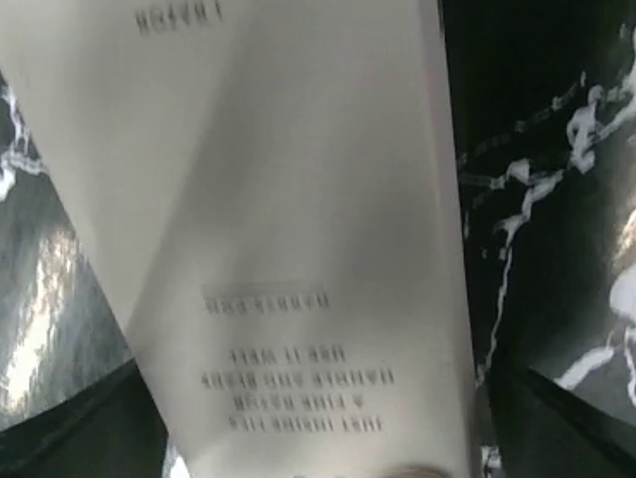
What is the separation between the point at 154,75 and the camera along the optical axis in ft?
0.283

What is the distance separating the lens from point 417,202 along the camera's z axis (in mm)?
88

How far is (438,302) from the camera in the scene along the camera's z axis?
9.6cm

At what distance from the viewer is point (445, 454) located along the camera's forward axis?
0.112 m

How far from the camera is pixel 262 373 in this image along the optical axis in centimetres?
11.0

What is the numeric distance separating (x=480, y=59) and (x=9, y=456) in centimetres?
9.5

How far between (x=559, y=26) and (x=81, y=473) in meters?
0.103

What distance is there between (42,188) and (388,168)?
93 mm

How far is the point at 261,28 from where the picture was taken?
0.081 m

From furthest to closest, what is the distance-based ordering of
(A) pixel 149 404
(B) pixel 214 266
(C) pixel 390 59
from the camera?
(A) pixel 149 404
(B) pixel 214 266
(C) pixel 390 59

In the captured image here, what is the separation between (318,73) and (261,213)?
0.021 metres

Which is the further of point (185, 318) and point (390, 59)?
point (185, 318)

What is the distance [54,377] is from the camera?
0.582ft

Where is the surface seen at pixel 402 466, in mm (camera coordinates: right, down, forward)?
(15, 40, 116)

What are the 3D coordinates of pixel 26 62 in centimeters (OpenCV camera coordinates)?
(-3.8, -2.3, 8.9)

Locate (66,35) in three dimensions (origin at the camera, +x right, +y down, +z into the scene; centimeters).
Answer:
(-3.1, -2.5, 8.6)

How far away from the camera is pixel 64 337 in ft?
0.555

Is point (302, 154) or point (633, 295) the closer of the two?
point (302, 154)

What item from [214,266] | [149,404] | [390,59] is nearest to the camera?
[390,59]

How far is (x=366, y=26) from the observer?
78 mm

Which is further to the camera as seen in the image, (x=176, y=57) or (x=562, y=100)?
(x=562, y=100)

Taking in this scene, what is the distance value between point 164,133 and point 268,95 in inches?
0.61
